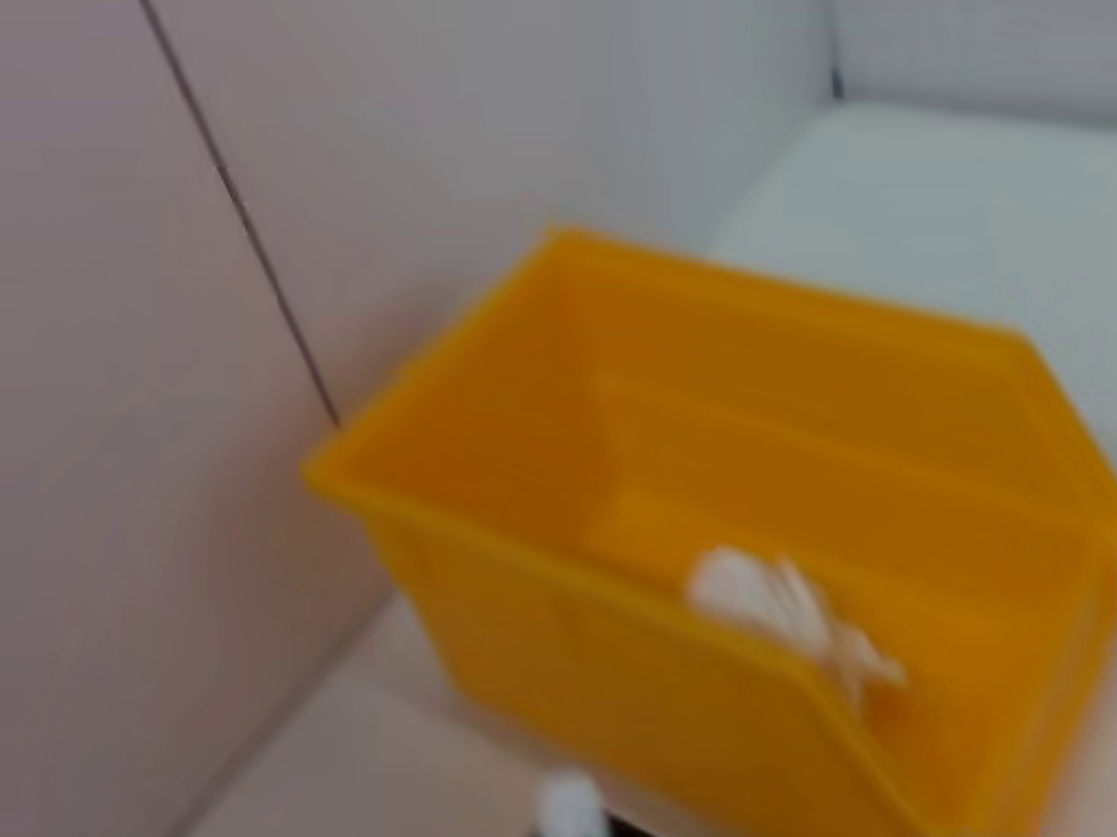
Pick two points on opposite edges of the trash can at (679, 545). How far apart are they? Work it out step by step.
Real span ~ 25.3 cm
Opposite edges: (310, 460), (1111, 646)
Span in pixels = sqrt((1111 - 310)**2 + (646 - 460)**2) = 822 px
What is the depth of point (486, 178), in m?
0.527
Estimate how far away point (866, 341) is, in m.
0.417
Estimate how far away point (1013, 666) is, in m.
0.443
